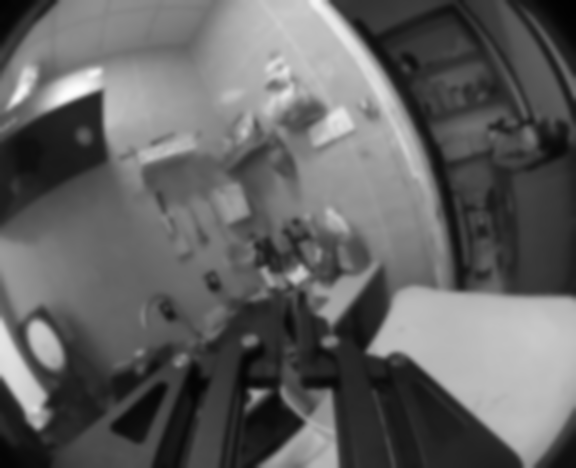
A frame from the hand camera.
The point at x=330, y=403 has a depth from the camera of twenty-two centimetres.
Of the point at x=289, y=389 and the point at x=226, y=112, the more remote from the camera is the point at x=226, y=112.
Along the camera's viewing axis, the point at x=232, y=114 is ninety-five centimetres out.
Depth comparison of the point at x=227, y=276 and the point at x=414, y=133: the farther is the point at x=227, y=276.
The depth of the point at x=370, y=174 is sixty-six centimetres.
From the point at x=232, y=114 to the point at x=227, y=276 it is seventy-eight centimetres.
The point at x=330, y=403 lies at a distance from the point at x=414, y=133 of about seventy-one centimetres.
